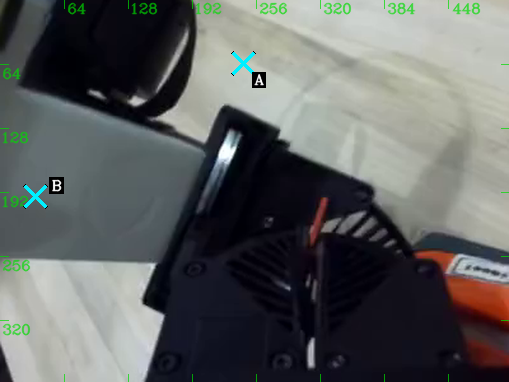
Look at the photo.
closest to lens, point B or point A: point B
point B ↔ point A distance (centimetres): 37.3
